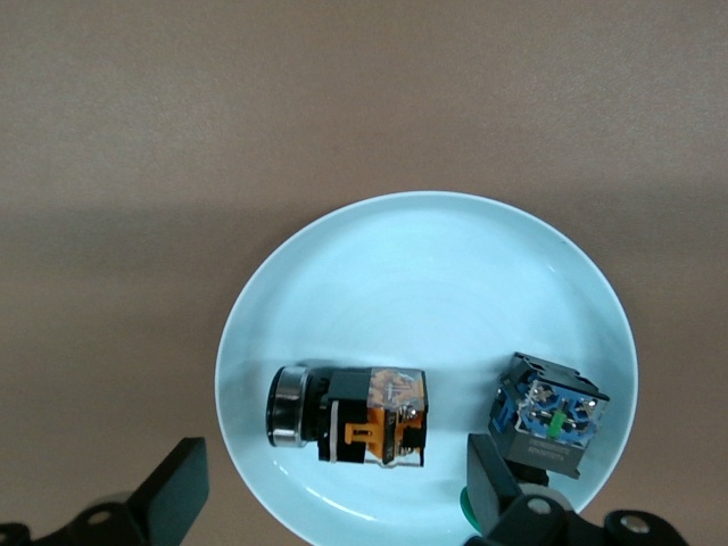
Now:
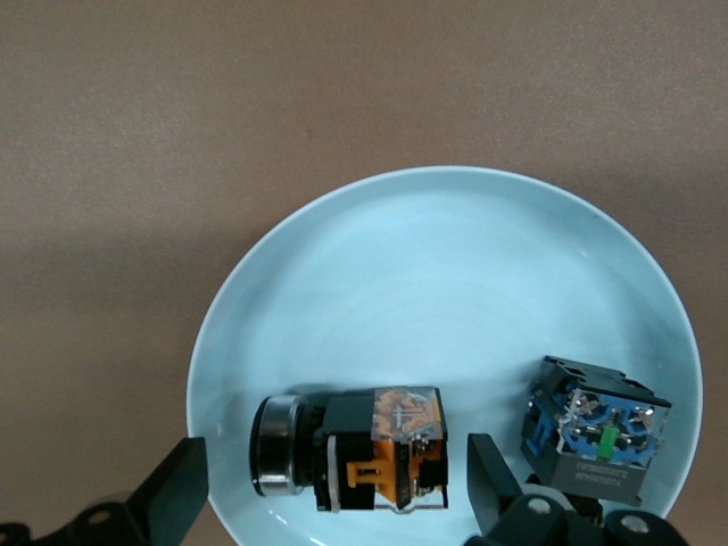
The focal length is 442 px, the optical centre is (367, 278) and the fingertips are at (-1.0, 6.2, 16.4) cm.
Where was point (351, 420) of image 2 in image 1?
[351, 391]
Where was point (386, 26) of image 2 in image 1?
[407, 68]
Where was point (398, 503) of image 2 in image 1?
[384, 459]
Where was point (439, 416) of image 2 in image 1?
[423, 393]
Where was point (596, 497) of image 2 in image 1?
[544, 469]
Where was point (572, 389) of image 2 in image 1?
[532, 380]
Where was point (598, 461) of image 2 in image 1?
[547, 439]
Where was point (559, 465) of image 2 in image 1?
[515, 440]
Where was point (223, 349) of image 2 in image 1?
[248, 326]
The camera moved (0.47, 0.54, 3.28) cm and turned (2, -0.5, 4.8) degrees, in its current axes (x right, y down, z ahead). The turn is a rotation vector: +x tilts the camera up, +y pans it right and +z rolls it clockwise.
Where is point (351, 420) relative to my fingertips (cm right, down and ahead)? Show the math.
In image 1: (351, 391)
Lens distortion: small
Without the rotation = (351, 391) rotated by (-2, 0.5, -4.8) degrees = (365, 408)
Disparity in x = 365 - 351 = 14 px
Pixels from centre = 365 - 367 = -2 px
Depth = (focal length * move right - pixels from centre * move ahead) / disparity = (442 * 0.47 - (-2) * 3.28) / 14 = (207.74 - (-6.56)) / 14 = 214.3 / 14 = 15.3 cm
Right of the camera = (x - centre x) * depth / focal length = (351 - 367) * 15.3 / 442 = -0.6 cm
Down from the camera = (y - centre y) * depth / focal length = (420 - 278) * 15.3 / 442 = 4.9 cm
From the fingertips = (right, down, depth) - fingertips = (-0.6, 4.9, 15.3) - (-1.0, 6.2, 16.4) = (0.4, -1.3, -1.1) cm
Between the fingers? maybe
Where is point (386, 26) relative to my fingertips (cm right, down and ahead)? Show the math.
In image 1: (407, 68)
Lens distortion: small
Without the rotation = (407, 68) rotated by (-2, 0.5, -4.8) degrees = (393, 84)
Disparity in y = 84 - 26 = 58 px
Pixels from centre = 84 - 278 = -194 px
Depth = (focal length * move down - pixels from centre * move ahead) / disparity = (442 * 0.54 - (-194) * 3.28) / 58 = (238.68 - (-636.32)) / 58 = 875 / 58 = 15.1 cm
Right of the camera = (x - centre x) * depth / focal length = (386 - 367) * 15.1 / 442 = 0.6 cm
Down from the camera = (y - centre y) * depth / focal length = (26 - 278) * 15.1 / 442 = -8.6 cm
From the fingertips = (right, down, depth) - fingertips = (0.6, -8.6, 15.1) - (-1.0, 6.2, 16.4) = (1.6, -14.8, -1.3) cm
Between the fingers? no
